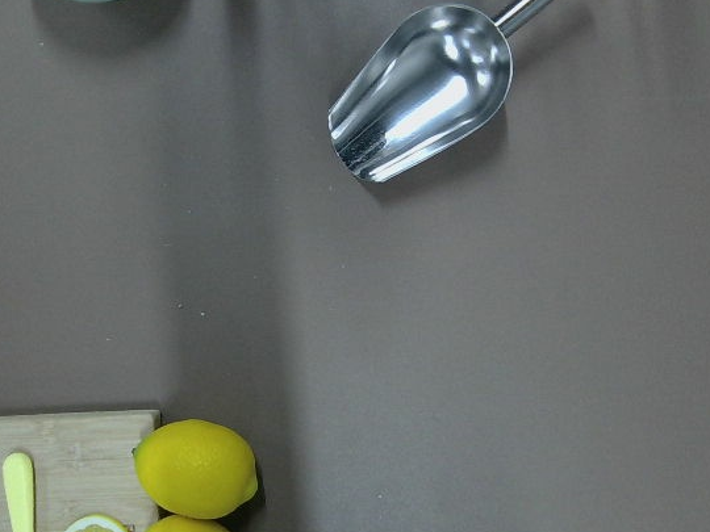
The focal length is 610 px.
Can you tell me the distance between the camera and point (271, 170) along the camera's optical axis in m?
0.485

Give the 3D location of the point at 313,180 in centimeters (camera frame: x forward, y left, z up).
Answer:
(48.3, 3.3, 6.8)

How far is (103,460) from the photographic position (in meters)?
0.468

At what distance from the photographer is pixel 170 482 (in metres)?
0.427

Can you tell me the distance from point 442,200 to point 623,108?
15.7cm

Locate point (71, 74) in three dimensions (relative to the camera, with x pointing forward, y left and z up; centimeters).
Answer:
(49.6, 23.3, 15.8)

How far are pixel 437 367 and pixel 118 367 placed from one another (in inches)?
9.96

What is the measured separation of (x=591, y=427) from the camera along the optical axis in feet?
1.529

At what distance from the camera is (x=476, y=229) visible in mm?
474

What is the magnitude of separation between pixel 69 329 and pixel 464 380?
0.318 m

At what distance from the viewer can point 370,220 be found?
479 millimetres

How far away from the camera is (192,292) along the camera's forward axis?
485 mm

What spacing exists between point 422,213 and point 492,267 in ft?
0.224

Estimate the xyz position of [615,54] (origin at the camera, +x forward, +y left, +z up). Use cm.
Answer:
(47.2, -20.3, 16.5)

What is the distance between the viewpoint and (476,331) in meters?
0.472

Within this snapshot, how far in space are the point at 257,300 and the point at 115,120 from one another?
18.8 cm

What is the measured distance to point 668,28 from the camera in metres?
0.470

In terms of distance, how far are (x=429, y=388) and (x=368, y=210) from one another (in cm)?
14.6
